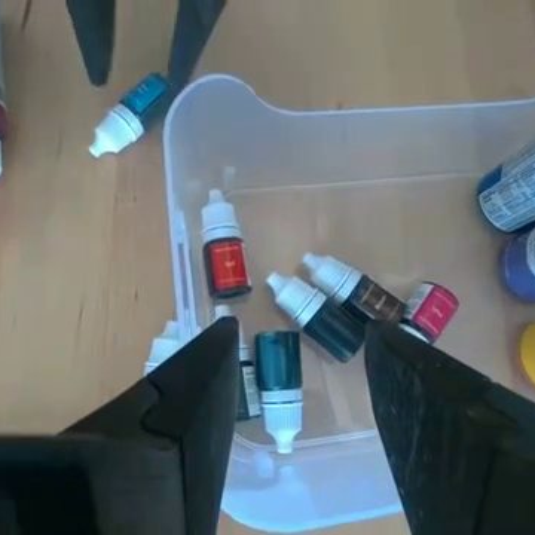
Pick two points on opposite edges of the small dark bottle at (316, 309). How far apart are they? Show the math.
True size: about 1.6 cm
Edge pixels: (302, 328), (326, 297)
Size in the image = sqrt((326 - 302)^2 + (328 - 297)^2) = 39 px
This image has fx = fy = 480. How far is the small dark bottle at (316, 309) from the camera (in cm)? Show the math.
Depth = focal length * true size / size in the image = 480 * 1.6 / 39 = 19.7 cm
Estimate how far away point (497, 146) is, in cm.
22.8
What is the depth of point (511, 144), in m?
0.229
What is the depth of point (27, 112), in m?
0.232
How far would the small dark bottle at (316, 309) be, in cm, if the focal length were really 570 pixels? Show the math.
Depth = focal length * true size / size in the image = 570 * 1.6 / 39 = 23.4 cm
